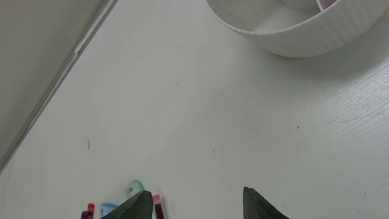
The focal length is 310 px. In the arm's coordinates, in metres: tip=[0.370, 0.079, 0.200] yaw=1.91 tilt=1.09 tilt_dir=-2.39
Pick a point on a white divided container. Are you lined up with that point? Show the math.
White divided container: pixel (307, 22)
Going straight down, the gripper lands at: (317, 186)
Offset right in the picture ≈ 0.032 m, after correcting for the viewing angle (in raw pixels, the point is left of the landing spot)
Offset up in the picture ≈ 0.108 m
Picture right, in the arm's axes = (cos(yaw), sin(yaw)) = (cos(1.91), sin(1.91)) = (-0.333, 0.943)
Picture up, in the arm's axes = (-sin(yaw), cos(yaw)) = (-0.943, -0.333)
Move = offset right × picture right + offset up × picture up = 0.032 × (-0.333, 0.943) + 0.108 × (-0.943, -0.333) = (-0.112, -0.006) m
New position = tip + move = (0.370, 0.079) + (-0.112, -0.006) = (0.258, 0.073) m
Length of the move = √((-0.112)² + (-0.006)²) = 0.112 m
Lined up (within 0.02 m)? 0.112 ≥ 0.02, so no
